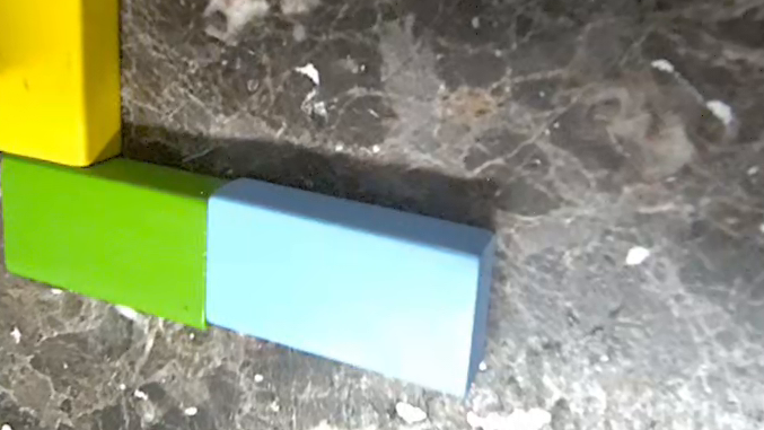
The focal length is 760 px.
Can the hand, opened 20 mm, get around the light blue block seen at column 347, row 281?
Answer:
no
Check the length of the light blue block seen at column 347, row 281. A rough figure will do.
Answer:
60 mm
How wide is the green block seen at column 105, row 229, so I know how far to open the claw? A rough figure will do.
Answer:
32 mm
